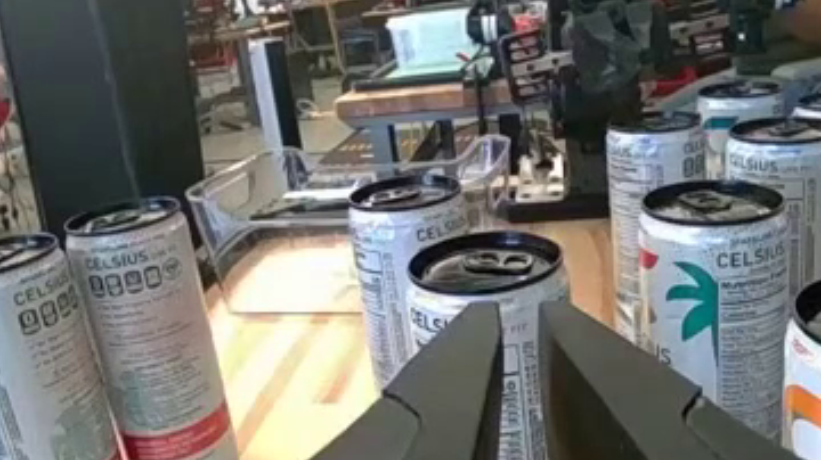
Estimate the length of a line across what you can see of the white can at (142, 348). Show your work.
Actual span ~ 5.3 cm
Opposite edges: (102, 358), (211, 334)
Apparent span = sqrt((211 - 102)**2 + (358 - 334)**2) = 112 px
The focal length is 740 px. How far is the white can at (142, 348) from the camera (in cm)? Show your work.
Distance = focal length * actual span / apparent span = 740 * 5.3 / 112 = 35.0 cm
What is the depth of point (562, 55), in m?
0.58
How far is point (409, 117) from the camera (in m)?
1.86
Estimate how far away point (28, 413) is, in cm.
32.1
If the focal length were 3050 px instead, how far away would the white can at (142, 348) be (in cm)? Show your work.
Distance = focal length * actual span / apparent span = 3050 * 5.3 / 112 = 144.3 cm
